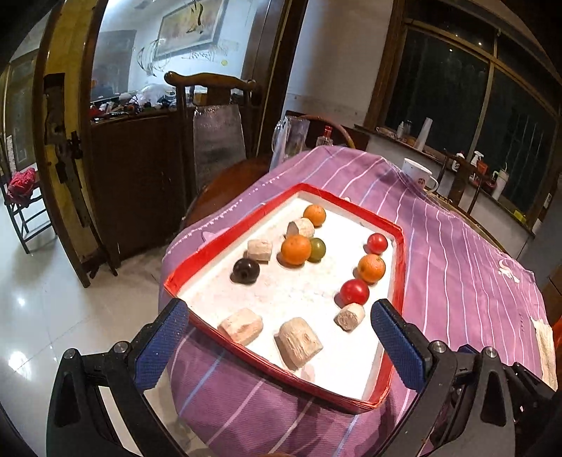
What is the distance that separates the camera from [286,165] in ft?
1.580

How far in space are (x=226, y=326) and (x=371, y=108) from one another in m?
1.836

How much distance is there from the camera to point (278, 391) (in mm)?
141

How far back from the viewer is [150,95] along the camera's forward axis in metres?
0.850

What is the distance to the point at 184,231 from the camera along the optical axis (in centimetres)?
30.7

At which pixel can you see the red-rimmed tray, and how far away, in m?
(398, 231), 0.329 m

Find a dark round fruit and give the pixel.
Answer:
(246, 270)

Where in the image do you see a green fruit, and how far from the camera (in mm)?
(318,248), 260 mm

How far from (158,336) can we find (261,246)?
174 mm

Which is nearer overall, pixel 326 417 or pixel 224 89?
pixel 326 417

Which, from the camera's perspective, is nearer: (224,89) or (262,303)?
(262,303)

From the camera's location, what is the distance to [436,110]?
1.167 meters

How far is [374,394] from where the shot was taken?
126mm

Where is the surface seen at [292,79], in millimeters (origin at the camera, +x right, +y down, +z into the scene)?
(114, -1459, 1617)

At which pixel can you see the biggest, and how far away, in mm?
(300, 343), 150 mm

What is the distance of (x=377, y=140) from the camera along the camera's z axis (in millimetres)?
1507

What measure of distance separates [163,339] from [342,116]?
6.315ft

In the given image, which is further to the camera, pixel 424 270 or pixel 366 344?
pixel 424 270

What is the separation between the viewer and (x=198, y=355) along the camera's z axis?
0.540 feet

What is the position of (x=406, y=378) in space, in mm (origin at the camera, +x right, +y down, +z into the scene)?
(51, 57, 62)

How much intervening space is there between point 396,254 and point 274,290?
20.3 cm
